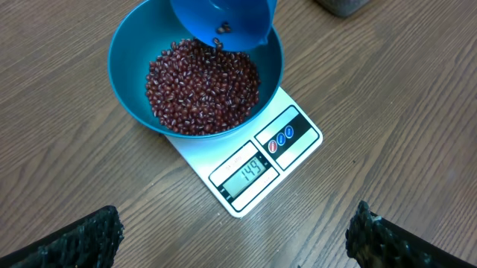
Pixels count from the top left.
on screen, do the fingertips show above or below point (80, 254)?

above

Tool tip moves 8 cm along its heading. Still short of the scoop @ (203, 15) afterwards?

yes

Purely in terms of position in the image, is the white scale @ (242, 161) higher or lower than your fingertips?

higher

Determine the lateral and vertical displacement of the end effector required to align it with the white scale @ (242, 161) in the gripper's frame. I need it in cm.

0.4 cm right, 8.3 cm down

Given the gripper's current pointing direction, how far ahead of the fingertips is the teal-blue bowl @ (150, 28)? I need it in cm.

22.1 cm

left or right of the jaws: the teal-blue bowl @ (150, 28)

left

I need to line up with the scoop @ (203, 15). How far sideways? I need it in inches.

1.4 in left

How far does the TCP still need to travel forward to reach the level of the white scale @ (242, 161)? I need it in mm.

175 mm

